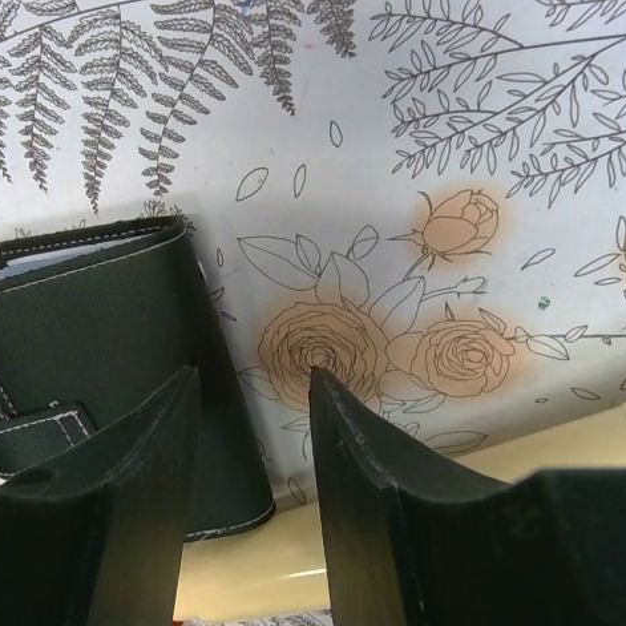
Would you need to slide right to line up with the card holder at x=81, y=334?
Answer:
no
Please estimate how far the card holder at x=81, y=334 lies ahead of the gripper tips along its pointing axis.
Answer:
approx. 1.0cm
